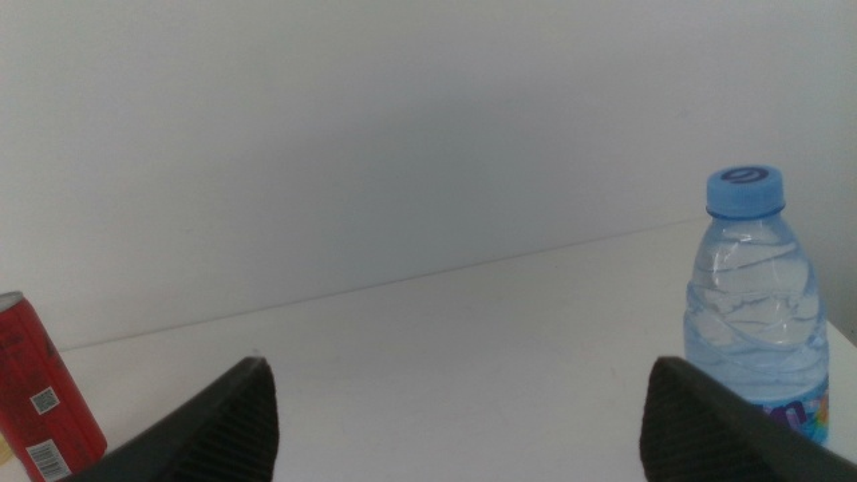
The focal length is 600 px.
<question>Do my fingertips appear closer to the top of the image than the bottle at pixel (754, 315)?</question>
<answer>no</answer>
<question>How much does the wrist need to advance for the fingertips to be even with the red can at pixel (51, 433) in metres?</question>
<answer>0.267 metres</answer>
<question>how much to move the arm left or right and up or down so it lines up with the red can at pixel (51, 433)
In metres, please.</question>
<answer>0.283 metres left; 0.214 metres down</answer>
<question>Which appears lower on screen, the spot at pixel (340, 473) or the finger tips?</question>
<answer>the spot at pixel (340, 473)</answer>
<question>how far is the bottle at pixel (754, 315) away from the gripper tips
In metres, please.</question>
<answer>0.213 metres</answer>
